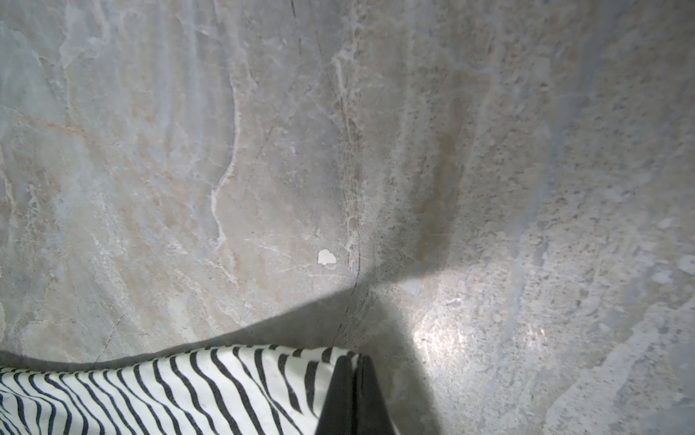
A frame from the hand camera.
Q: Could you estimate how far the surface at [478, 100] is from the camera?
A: Close to 0.09 m.
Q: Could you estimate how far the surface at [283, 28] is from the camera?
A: Close to 0.10 m.
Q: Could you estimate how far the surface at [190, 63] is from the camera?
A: Close to 0.11 m.
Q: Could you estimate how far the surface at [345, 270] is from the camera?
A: Close to 0.12 m.
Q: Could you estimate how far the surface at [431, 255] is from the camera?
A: Close to 0.10 m.
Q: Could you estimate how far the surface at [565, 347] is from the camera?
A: Close to 0.10 m.
